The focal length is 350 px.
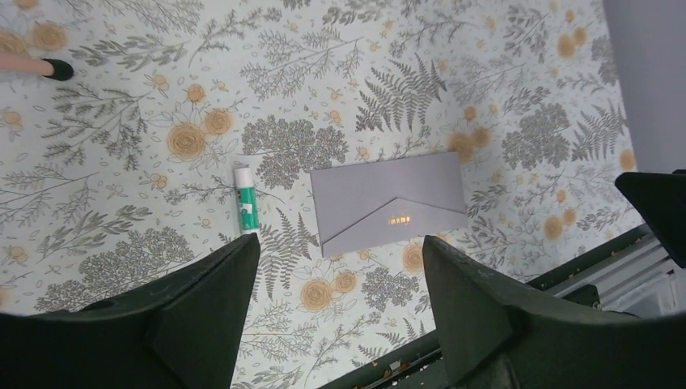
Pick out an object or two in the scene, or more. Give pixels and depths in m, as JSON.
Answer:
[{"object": "glue stick", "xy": [246, 210], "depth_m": 0.392}, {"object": "envelope", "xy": [388, 198], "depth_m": 0.466}]

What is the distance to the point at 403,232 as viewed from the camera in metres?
0.473

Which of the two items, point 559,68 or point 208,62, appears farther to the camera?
point 559,68

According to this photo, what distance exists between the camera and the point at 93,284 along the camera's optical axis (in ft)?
1.176

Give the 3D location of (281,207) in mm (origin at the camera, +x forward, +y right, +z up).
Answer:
(423, -76, -11)

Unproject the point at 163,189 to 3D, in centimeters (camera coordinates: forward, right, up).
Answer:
(38.0, -20.0, 1.0)

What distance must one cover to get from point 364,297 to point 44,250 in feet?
1.164

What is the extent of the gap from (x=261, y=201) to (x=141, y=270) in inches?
5.82

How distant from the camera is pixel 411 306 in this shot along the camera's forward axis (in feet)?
1.575

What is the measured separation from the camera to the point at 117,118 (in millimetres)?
366

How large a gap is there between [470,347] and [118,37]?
44.1cm

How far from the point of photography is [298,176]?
0.430 meters

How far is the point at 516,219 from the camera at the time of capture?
54.1 centimetres

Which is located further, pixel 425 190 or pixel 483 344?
pixel 425 190

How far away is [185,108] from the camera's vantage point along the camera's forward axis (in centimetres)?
38.8

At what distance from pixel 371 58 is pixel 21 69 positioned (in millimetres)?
363

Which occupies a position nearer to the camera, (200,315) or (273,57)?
(200,315)

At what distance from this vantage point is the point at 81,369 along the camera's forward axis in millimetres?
52
